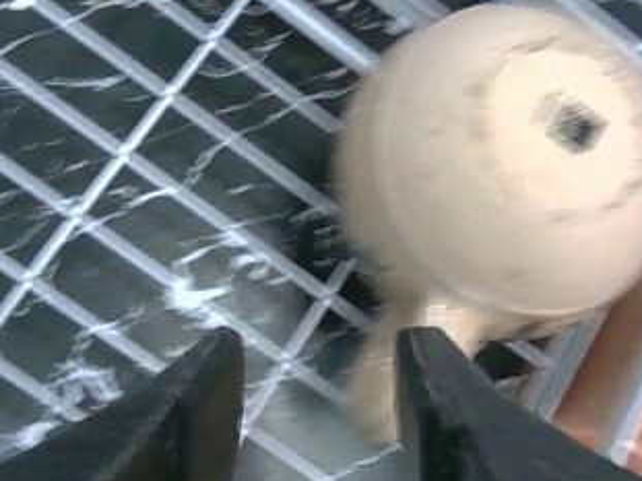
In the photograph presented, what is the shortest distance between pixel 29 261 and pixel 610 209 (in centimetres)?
21.0

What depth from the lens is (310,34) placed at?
311mm

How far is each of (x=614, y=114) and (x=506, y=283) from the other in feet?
0.174

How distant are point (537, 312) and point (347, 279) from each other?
0.392 feet

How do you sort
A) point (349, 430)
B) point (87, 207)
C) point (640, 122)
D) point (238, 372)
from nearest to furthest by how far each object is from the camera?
point (238, 372), point (640, 122), point (87, 207), point (349, 430)

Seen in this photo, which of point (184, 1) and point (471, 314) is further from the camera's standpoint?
point (184, 1)

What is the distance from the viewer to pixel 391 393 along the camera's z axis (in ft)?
0.816

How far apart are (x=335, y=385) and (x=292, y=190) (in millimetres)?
80

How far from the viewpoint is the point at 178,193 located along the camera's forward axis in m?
0.323

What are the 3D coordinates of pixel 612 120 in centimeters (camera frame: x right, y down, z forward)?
(7.7, -3.2, 21.0)

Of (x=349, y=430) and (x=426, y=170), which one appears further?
(x=349, y=430)

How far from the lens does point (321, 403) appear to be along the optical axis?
319 millimetres

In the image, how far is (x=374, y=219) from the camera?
9.16 inches

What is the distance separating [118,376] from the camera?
1.007 feet

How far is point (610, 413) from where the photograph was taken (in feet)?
0.803

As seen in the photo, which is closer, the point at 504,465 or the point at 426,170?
the point at 504,465

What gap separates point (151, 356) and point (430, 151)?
0.149 meters

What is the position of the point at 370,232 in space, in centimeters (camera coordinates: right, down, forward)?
(1.5, -0.2, 23.7)

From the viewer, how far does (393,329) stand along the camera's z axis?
248 millimetres

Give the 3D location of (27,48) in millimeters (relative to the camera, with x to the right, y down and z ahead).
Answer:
(-114, -75, 323)

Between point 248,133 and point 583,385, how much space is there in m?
0.162

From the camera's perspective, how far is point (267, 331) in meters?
0.320

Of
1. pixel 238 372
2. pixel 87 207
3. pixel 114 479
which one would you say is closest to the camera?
pixel 114 479
